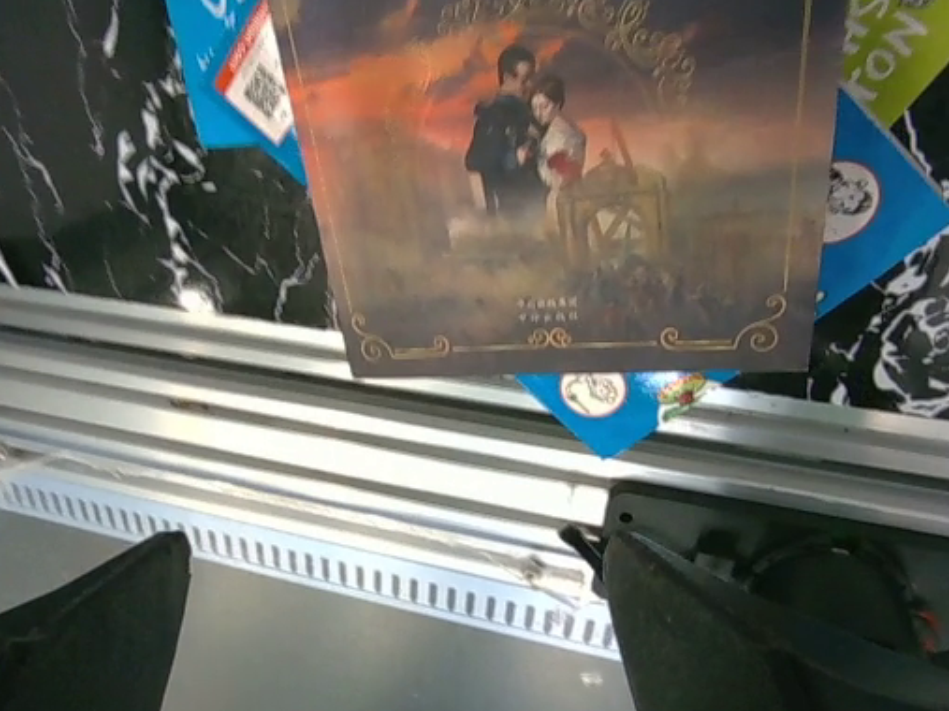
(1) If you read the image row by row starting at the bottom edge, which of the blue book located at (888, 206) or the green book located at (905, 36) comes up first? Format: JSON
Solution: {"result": "the blue book"}
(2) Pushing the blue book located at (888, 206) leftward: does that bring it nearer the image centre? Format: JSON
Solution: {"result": "yes"}
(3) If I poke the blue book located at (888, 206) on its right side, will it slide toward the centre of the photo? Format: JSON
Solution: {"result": "yes"}
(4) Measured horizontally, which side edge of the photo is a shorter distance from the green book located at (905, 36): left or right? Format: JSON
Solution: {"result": "right"}
